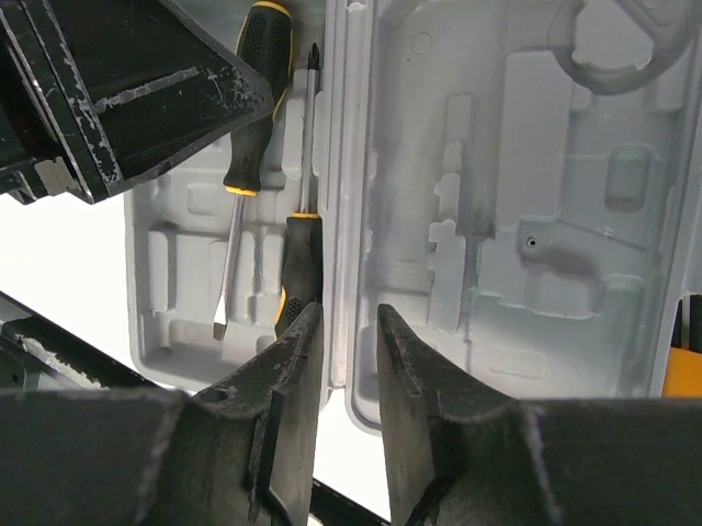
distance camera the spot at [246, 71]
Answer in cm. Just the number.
15.7
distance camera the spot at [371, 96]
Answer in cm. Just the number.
17.9
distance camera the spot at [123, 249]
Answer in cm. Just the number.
26.1
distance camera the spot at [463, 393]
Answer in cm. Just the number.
7.4
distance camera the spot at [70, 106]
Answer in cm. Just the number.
10.7
